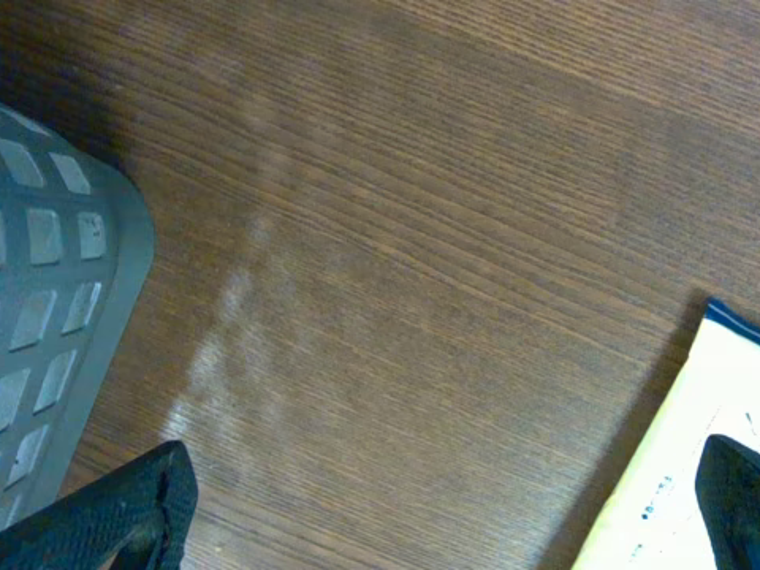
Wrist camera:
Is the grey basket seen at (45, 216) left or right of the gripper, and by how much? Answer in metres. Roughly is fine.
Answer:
left 0.14 metres
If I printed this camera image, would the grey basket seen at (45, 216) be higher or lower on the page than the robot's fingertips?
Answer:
higher
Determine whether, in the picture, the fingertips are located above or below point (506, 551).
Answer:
above
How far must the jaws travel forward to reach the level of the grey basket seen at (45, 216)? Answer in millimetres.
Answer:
around 97 millimetres
